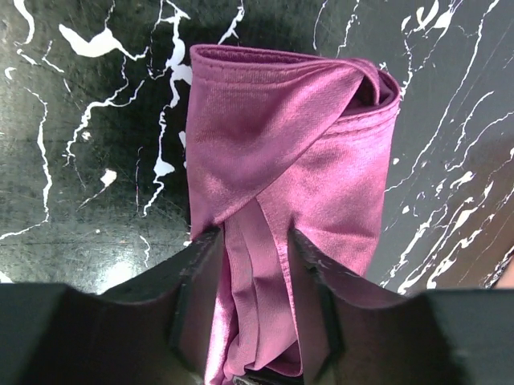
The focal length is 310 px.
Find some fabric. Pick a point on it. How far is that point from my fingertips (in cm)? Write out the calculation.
Where the fingertips would meet: pixel (254, 236), depth: about 14.9 cm
Fabric: pixel (290, 130), depth: about 11.2 cm
Forward = object depth - fingertip depth = 11.2 - 14.9 = -3.7 cm
Right of the fingertips: about 1.3 cm
Down from the fingertips: about -4.3 cm
Straight-line distance = sqrt(forward^2 + right^2 + down^2) = sqrt((-3.7)^2 + 1.3^2 + (-4.3)^2) = 5.8 cm
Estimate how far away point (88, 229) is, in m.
0.129
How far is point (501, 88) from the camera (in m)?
0.192
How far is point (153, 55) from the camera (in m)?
0.106
